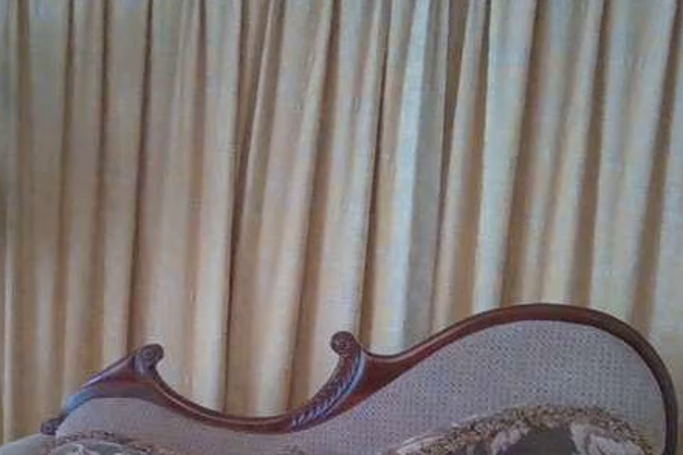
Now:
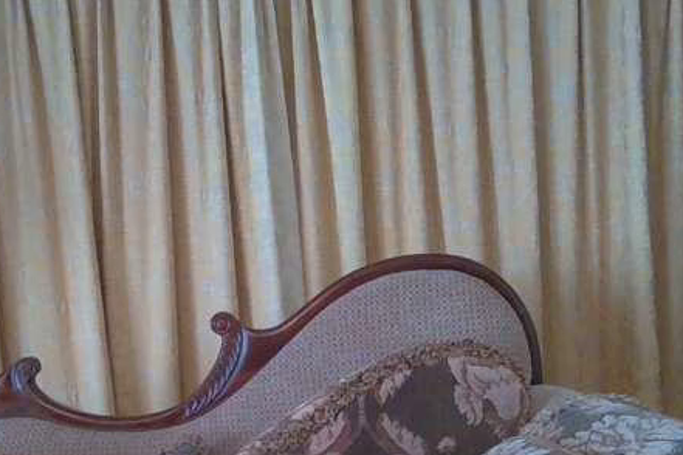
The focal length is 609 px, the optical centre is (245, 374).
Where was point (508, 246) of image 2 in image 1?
[663, 305]
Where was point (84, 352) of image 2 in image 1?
[204, 341]
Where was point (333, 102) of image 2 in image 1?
[494, 126]
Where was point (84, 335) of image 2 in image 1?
[206, 325]
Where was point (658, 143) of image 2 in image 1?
out of view
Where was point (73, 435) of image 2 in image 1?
[183, 425]
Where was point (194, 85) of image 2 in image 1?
[352, 95]
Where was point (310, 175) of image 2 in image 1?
[456, 199]
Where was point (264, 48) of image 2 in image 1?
[430, 64]
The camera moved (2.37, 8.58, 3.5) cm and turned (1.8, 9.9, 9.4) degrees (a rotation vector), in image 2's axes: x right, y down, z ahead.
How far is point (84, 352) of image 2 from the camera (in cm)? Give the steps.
Same point in image 1: (204, 341)
Lens distortion: small
Without the rotation = (204, 341) rotated by (-1.8, -9.9, -9.4) degrees = (93, 376)
Parallax in y = 376 - 352 = 24 px
Pixels from centre = 376 - 374 = 2 px
Depth = (focal length * move down - pixels from centre * move ahead) / parallax = (609 * 8.58 - 2 * 3.5) / 24 = (5225.22 - 7) / 24 = 5218.22 / 24 = 217.4 cm
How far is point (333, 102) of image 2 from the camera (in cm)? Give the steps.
Same point in image 1: (494, 126)
Lens distortion: small
Without the rotation = (494, 126) rotated by (-1.8, -9.9, -9.4) degrees = (338, 132)
Parallax in y = 132 - 102 = 30 px
Pixels from centre = 132 - 374 = -242 px
Depth = (focal length * move down - pixels from centre * move ahead) / parallax = (609 * 8.58 - (-242) * 3.5) / 30 = (5225.22 - (-847)) / 30 = 6072.22 / 30 = 202.4 cm
